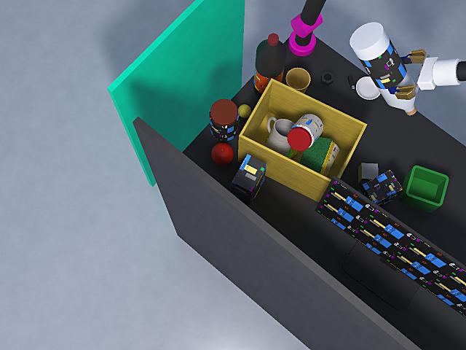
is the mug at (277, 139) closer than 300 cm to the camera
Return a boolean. True
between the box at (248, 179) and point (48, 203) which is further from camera Point (48, 203)
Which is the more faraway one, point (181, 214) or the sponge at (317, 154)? Point (181, 214)
